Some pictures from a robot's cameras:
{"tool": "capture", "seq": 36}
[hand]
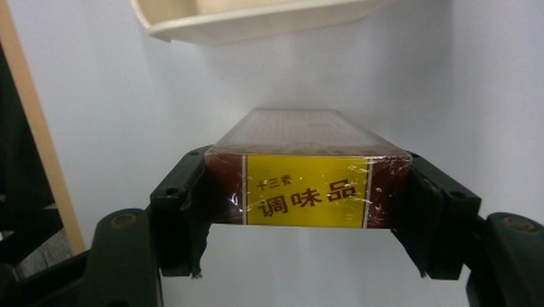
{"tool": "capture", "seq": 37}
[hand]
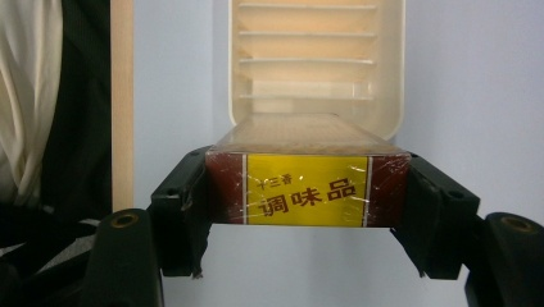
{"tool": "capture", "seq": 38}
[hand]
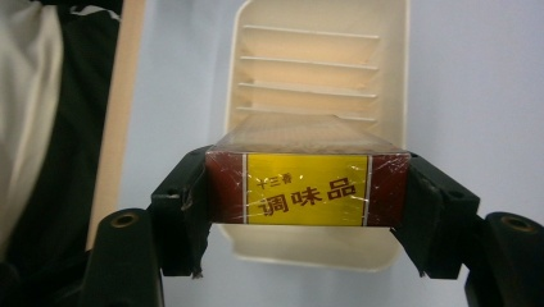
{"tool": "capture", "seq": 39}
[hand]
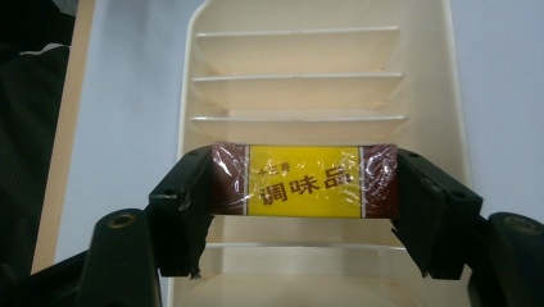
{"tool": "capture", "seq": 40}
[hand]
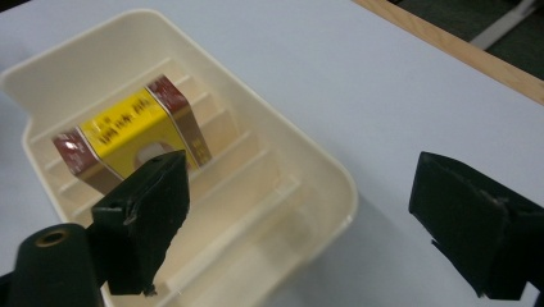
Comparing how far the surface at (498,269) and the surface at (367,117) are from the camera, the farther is the surface at (367,117).
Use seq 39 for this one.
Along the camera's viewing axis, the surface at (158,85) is 235 millimetres out.
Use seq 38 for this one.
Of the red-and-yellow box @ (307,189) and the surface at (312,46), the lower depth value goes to the red-and-yellow box @ (307,189).
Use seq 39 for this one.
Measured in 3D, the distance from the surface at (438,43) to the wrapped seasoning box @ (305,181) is 110 millimetres.
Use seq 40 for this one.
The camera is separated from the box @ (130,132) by 124 millimetres.
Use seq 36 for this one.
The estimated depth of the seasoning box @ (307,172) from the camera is 70 millimetres.
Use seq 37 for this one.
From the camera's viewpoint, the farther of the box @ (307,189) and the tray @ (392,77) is the tray.
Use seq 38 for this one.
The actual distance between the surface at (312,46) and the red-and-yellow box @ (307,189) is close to 210 millimetres.
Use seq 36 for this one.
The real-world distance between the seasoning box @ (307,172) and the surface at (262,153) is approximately 12 millimetres.
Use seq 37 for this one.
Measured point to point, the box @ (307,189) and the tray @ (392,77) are 196 millimetres apart.
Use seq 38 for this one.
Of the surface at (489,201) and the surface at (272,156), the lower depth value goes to the surface at (272,156).
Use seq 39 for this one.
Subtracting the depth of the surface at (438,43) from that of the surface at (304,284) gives 56 millimetres.
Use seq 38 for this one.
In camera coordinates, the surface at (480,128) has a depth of 309 millimetres.
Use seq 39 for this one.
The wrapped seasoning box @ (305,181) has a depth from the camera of 75 millimetres.
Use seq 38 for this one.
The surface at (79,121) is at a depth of 309 millimetres.
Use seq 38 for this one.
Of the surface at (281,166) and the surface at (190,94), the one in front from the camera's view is the surface at (281,166).
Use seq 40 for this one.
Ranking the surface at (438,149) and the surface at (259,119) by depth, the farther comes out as the surface at (438,149).
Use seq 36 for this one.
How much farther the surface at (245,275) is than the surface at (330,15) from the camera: 101 millimetres.
